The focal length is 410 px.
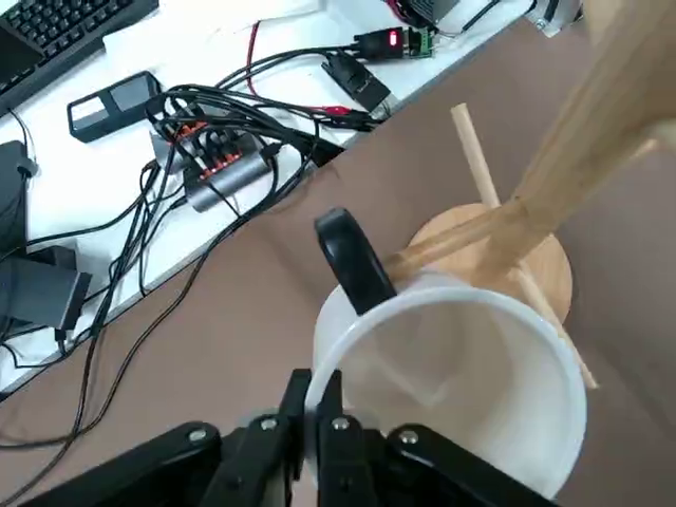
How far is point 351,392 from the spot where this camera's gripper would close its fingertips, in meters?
0.044

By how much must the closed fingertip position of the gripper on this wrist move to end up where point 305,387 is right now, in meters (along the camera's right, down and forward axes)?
(-0.003, -0.008, -0.020)

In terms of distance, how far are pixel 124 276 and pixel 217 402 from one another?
7.31 inches

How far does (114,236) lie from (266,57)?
283 mm

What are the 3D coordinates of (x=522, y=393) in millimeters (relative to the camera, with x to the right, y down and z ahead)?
(71, 53, 159)

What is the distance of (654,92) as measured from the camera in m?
0.088

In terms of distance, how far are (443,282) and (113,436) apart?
17.38 inches

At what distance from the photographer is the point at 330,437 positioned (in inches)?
4.06

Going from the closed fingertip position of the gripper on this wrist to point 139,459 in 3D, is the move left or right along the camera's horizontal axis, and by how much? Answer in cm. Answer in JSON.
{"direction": "left", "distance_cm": 3.8}

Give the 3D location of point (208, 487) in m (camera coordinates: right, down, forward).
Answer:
(-0.025, 0.044, 0.077)

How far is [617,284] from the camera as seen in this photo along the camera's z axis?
36.7 centimetres

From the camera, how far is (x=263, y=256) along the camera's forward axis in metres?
0.442

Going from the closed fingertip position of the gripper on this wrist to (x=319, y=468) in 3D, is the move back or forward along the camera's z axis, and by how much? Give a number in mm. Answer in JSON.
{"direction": "back", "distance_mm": 60}

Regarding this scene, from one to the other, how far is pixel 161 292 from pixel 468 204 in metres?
0.344

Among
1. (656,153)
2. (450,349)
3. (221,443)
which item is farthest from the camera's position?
(656,153)

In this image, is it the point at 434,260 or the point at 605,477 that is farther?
the point at 605,477

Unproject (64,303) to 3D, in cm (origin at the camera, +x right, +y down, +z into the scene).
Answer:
(-29.0, 4.7, 42.9)

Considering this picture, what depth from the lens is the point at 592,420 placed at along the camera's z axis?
0.349m

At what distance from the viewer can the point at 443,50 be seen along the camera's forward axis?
45.1 centimetres

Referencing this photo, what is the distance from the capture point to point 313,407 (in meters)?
0.126

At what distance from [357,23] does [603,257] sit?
0.370 meters

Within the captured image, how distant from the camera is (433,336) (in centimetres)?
19.1

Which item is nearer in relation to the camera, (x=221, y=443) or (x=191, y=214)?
(x=221, y=443)

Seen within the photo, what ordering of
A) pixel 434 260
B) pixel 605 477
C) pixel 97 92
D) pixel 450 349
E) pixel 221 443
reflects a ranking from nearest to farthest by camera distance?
pixel 221 443
pixel 434 260
pixel 450 349
pixel 605 477
pixel 97 92

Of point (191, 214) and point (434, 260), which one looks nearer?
point (434, 260)

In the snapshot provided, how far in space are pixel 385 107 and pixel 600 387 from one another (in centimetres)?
34.5

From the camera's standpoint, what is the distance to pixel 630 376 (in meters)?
0.350
